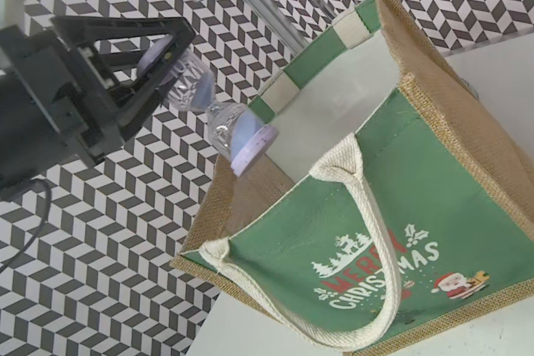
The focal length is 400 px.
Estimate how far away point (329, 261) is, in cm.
30.9
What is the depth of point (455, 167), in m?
0.280
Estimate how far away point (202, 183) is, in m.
0.784
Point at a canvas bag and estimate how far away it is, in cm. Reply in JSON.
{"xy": [413, 235], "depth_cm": 31.4}
